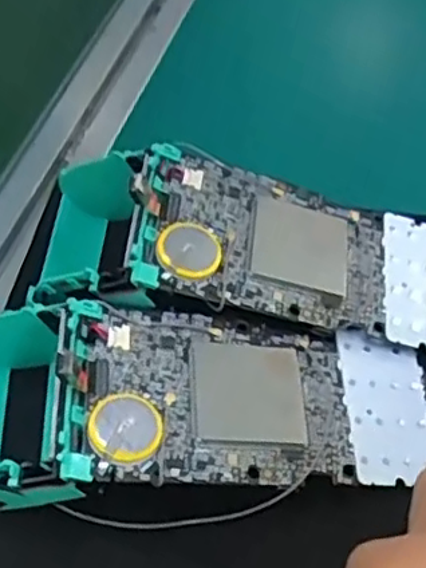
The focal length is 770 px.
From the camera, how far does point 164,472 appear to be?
0.249 metres

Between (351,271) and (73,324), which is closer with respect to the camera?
(73,324)

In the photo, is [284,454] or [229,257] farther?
[229,257]

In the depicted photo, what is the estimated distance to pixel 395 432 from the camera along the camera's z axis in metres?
0.280

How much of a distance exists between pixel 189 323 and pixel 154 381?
2.9 centimetres

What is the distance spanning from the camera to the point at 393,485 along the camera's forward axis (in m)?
0.265

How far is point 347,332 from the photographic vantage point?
0.976 ft

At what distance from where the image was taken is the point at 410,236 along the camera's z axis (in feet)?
1.080

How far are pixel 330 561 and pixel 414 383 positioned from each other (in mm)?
80

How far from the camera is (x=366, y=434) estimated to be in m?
0.276

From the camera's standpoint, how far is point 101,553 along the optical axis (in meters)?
0.261

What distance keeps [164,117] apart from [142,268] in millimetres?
438

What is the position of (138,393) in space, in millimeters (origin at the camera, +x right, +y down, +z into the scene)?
(-26, 38, 264)

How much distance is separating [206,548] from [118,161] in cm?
15.7

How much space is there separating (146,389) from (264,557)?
71 mm

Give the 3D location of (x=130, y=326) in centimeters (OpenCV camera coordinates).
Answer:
(-3.0, 1.5, 27.8)

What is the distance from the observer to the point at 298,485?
258mm

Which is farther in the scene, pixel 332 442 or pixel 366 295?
pixel 366 295

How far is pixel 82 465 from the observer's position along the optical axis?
24.3 cm

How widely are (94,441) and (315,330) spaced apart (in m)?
0.095

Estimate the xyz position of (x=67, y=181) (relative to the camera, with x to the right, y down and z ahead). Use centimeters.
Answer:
(-6.2, -4.3, 33.4)
